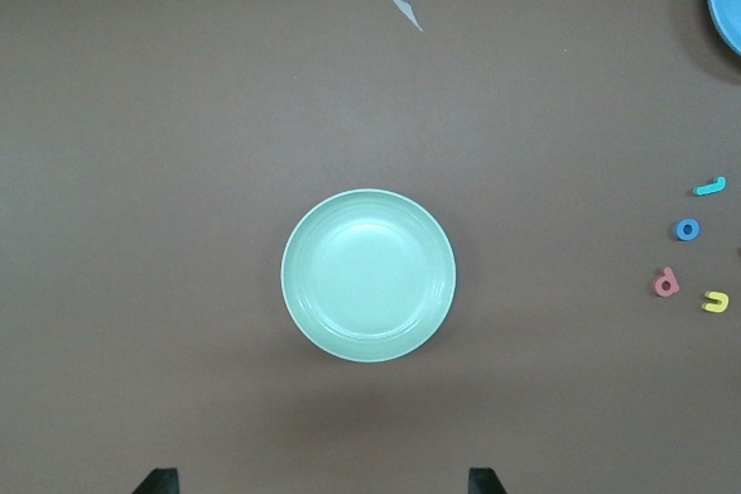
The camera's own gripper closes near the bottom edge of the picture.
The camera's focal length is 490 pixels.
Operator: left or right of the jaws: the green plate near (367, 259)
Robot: right
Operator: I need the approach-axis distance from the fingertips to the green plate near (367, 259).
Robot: 42 cm
